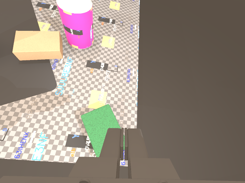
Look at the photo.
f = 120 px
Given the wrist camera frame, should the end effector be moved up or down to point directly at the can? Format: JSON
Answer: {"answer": "up"}
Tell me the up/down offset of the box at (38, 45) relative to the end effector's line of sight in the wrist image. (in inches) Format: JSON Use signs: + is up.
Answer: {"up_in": 4.9}
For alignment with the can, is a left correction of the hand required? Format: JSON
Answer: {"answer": true}
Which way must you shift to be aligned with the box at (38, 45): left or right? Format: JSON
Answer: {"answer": "left"}
